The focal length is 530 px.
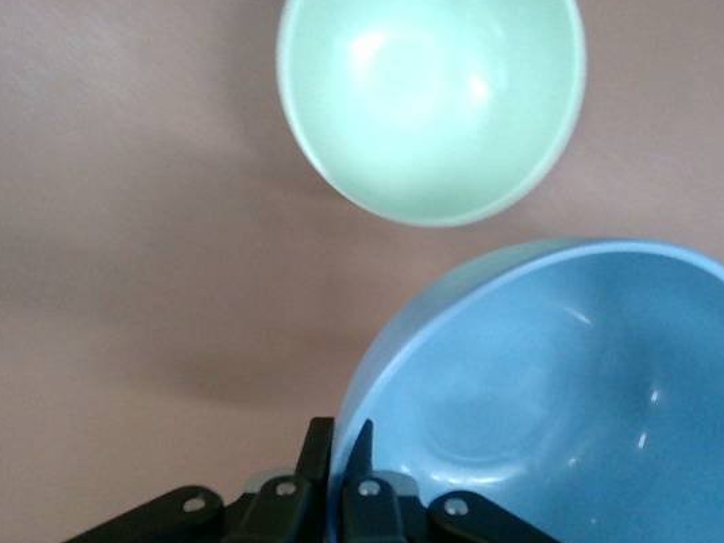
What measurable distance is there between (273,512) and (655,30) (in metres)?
0.32

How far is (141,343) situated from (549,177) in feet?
0.82

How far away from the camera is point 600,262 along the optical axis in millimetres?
158

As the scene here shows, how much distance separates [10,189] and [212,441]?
0.565ft

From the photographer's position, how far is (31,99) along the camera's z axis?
25.5cm

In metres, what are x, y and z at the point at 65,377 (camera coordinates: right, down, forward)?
(-0.162, 0.058, 0.288)

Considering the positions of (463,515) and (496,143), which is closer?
(463,515)

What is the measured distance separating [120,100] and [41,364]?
14.7cm

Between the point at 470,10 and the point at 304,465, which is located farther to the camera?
the point at 470,10

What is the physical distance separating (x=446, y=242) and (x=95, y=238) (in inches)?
7.46

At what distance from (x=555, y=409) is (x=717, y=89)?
23.8 cm

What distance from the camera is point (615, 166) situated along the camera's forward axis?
12.00 inches

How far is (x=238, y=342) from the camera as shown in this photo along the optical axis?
0.30 m

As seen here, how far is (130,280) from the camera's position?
0.28 m

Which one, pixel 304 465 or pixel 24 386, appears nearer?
pixel 304 465

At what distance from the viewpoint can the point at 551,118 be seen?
242mm

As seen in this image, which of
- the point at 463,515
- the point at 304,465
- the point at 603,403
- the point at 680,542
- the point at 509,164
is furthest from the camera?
the point at 509,164

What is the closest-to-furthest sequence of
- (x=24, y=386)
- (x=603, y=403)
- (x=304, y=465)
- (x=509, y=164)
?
(x=304, y=465) < (x=603, y=403) < (x=509, y=164) < (x=24, y=386)

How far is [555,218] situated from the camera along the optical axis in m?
0.31

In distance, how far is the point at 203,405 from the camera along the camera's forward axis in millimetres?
304

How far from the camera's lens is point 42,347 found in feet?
0.93

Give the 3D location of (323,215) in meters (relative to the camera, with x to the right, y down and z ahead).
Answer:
(-0.021, -0.031, 0.288)

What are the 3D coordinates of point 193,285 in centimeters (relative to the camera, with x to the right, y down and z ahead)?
(-9.1, 0.8, 28.7)
